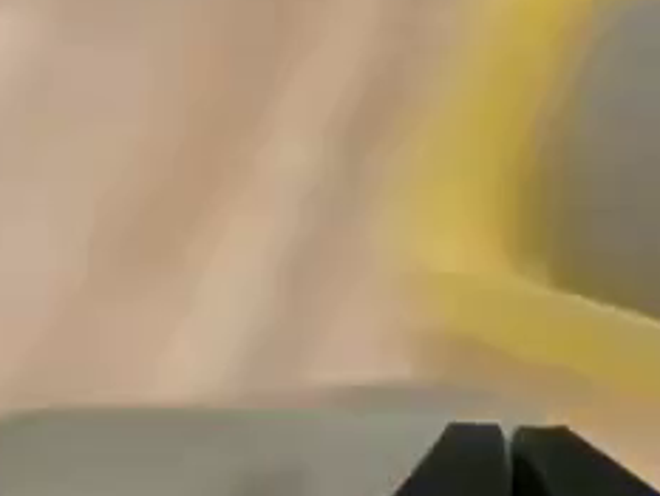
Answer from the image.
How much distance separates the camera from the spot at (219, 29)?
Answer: 0.324 m.
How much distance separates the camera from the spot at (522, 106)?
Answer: 0.301 m.
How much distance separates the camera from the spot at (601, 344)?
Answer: 0.251 m.
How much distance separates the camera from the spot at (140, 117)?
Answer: 0.311 m.
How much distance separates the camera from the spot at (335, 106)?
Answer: 0.308 m.
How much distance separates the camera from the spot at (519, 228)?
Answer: 0.281 m.
